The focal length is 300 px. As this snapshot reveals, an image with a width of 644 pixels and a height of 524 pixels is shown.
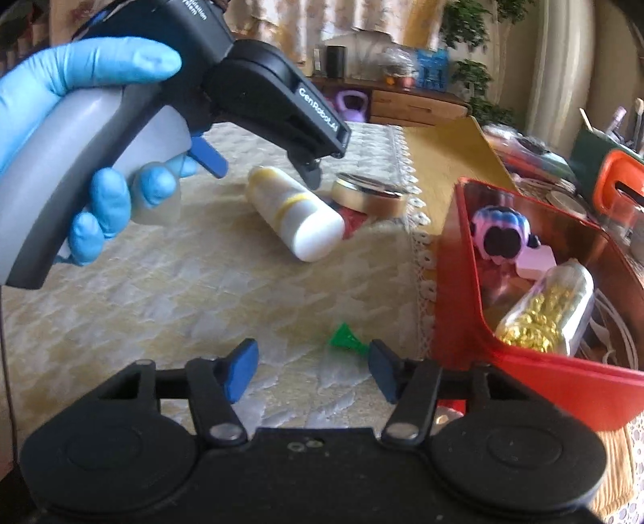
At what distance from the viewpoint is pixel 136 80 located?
0.247 ft

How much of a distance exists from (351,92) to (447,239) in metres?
1.500

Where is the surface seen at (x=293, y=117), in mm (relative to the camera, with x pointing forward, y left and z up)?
(131, 11, 76)

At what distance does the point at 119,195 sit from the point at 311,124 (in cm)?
9.2

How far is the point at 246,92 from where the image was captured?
114 millimetres

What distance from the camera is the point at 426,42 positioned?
1174mm

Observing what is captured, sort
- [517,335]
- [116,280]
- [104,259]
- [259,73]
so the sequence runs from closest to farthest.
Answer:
1. [259,73]
2. [517,335]
3. [116,280]
4. [104,259]

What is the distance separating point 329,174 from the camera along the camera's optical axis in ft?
1.200

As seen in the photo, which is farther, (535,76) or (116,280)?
(535,76)

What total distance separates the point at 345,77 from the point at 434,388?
6.248ft

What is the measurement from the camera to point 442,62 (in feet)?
4.303

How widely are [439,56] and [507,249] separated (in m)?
1.751

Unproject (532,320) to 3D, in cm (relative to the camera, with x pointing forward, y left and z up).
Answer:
(15.7, -14.1, -3.0)

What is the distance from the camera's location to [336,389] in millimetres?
155

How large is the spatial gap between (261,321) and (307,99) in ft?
0.439

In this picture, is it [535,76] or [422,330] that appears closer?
[422,330]

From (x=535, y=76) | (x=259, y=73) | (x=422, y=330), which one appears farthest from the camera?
(x=535, y=76)

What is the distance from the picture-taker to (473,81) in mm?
1229

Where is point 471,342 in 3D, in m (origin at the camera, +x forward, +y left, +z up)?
(0.116, -0.068, -0.029)

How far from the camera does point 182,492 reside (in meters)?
0.037

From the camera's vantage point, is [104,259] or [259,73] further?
[104,259]

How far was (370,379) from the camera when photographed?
160 mm

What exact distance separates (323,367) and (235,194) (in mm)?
231
